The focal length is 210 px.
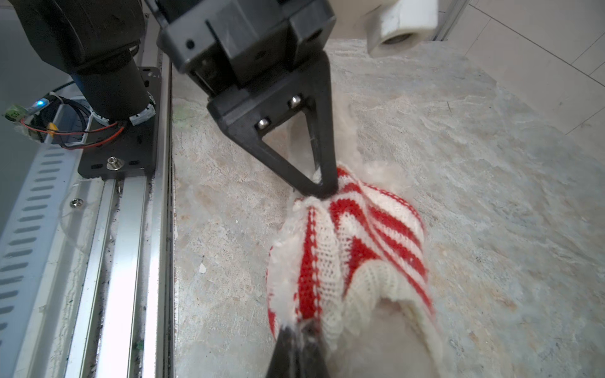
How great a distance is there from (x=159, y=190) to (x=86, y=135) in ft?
0.354

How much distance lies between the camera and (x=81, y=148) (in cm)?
23.4

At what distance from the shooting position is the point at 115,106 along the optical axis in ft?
0.802

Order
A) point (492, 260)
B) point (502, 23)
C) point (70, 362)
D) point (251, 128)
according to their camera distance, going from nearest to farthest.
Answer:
point (251, 128) < point (70, 362) < point (492, 260) < point (502, 23)

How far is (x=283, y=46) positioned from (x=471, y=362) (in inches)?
10.86

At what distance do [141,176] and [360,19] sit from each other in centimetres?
25.3

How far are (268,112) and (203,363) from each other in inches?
7.08

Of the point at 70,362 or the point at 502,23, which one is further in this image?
the point at 502,23

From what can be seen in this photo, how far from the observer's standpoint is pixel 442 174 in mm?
312

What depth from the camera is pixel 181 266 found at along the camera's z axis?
0.201m

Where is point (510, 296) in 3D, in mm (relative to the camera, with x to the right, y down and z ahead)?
(236, 93, 228)

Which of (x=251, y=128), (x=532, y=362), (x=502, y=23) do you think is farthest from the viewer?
(x=502, y=23)

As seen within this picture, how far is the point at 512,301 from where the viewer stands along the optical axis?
226 millimetres

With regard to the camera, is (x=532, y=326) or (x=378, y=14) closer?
(x=378, y=14)

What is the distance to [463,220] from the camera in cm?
27.3

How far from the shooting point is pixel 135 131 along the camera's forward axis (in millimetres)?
262

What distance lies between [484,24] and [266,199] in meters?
0.733

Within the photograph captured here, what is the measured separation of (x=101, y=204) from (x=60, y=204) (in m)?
0.036

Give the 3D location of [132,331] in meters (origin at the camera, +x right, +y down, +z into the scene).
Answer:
(-0.127, 0.095, 0.169)

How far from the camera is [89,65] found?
8.03 inches

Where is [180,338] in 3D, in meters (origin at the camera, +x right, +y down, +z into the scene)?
(-0.090, 0.102, 0.173)

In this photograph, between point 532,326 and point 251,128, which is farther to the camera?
point 532,326

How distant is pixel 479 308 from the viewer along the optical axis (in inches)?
8.52
